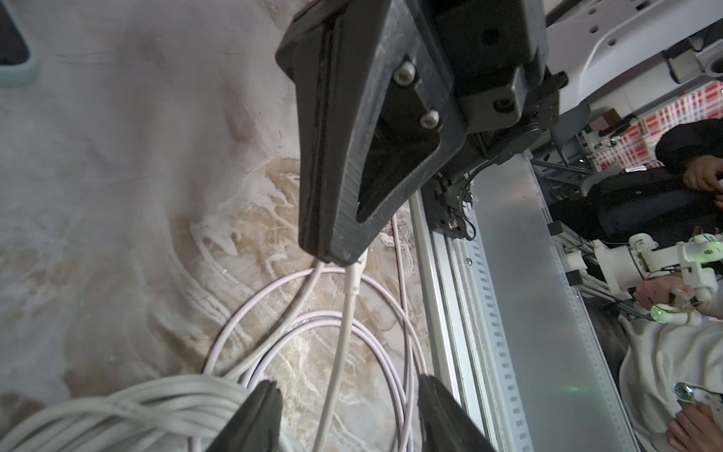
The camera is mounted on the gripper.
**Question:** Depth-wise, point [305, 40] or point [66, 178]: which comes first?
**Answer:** point [305, 40]

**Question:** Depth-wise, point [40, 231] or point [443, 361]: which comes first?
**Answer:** point [40, 231]

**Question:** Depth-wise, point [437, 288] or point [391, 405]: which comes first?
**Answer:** point [391, 405]

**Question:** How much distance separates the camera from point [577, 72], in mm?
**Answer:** 252 millimeters

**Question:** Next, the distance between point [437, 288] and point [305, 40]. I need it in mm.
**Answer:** 247 millimeters

